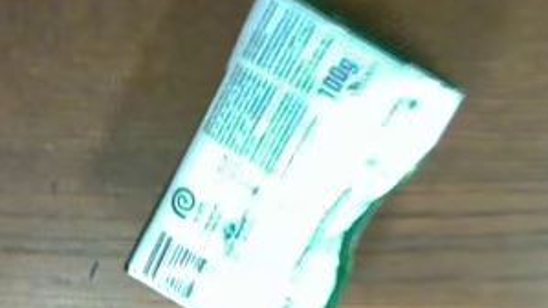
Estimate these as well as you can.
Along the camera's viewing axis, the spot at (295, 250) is 0.150 meters out.
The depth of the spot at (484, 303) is 0.177 meters.
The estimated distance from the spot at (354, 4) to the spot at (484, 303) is 0.099 meters.
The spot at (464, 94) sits 0.167 meters from the camera.
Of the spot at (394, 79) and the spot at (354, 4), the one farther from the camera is the spot at (354, 4).
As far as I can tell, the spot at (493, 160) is 0.169 meters from the camera.
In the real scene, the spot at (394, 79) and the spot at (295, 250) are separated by 0.049 meters, point to point.
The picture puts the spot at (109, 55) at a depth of 0.182 meters.
